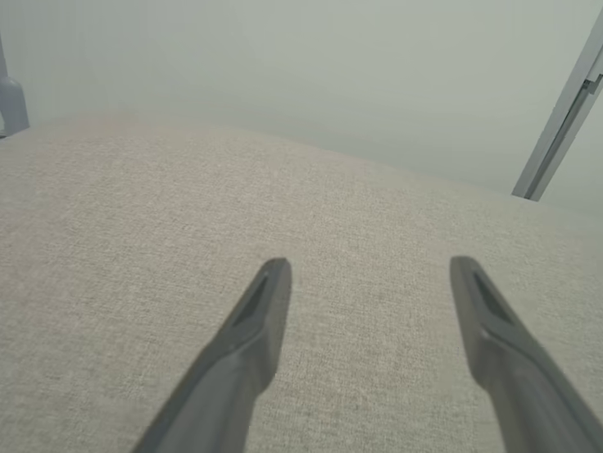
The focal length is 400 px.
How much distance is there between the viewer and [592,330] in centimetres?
23.7

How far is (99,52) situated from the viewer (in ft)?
2.441

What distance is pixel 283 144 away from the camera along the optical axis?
1.474ft

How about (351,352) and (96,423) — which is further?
(351,352)

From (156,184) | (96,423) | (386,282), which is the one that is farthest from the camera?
(156,184)

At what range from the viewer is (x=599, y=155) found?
665 millimetres

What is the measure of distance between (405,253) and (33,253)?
0.225 metres

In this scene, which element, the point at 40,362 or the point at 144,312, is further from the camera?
the point at 144,312

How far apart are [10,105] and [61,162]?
0.638 metres

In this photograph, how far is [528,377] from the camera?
6.1 centimetres

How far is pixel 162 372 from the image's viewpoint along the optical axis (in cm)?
19.2

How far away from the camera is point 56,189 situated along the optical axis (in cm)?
31.0

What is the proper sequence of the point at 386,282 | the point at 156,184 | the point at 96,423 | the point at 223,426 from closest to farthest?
the point at 223,426
the point at 96,423
the point at 386,282
the point at 156,184

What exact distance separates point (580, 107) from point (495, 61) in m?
0.186

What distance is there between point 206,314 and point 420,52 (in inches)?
22.88

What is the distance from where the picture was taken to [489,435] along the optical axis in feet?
0.576

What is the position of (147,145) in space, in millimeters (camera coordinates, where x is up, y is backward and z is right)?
(72, -392, -135)

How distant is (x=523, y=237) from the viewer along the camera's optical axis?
1.086ft

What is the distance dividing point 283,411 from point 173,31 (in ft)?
2.235

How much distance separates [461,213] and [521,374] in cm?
31.4

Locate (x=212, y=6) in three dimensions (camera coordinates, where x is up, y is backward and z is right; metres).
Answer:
(0.343, -0.667, -0.136)

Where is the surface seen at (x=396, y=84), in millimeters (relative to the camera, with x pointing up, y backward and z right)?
(242, -669, 159)

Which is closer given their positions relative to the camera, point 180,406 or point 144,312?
point 180,406
